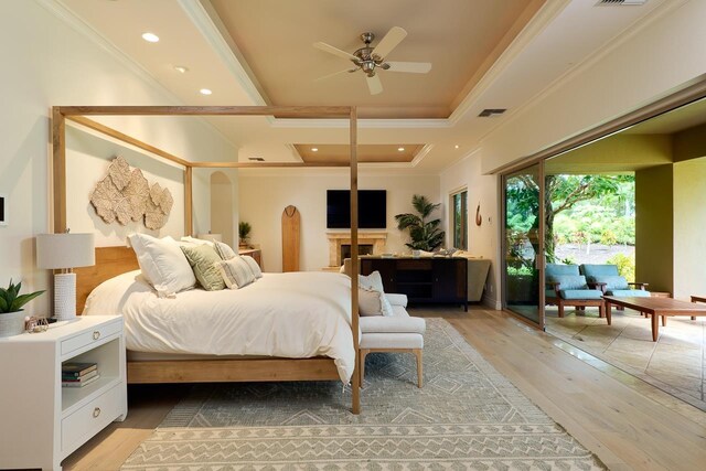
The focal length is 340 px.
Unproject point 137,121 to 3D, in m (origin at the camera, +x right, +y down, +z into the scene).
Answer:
(-2.05, -1.08, 3.22)

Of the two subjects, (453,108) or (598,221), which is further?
(598,221)

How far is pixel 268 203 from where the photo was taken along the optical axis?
8969 mm

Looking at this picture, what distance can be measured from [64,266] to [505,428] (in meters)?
2.91

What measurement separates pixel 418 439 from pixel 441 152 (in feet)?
18.3

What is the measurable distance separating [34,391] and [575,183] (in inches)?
321

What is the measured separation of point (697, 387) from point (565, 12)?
3135mm

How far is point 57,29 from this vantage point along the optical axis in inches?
92.0

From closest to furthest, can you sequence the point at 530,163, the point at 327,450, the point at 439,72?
the point at 327,450
the point at 439,72
the point at 530,163

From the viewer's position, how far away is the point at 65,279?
2143 mm

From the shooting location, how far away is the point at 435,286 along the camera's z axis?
5.60 m

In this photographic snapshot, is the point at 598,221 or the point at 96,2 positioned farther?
the point at 598,221

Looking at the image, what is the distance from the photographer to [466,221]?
24.6 ft

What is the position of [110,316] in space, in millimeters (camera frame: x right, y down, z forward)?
(-1634, 543, 2281)

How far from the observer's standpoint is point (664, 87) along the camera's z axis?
91.2 inches

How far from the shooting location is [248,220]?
8.97 m

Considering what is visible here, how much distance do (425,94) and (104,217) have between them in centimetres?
383

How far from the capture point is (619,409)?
2416mm

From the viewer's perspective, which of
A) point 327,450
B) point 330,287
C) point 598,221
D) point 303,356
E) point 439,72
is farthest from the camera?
point 598,221

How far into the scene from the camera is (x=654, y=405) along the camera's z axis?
97.5 inches

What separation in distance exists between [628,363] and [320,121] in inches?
180

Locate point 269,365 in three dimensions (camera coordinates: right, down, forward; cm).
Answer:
(-58, 91, 237)
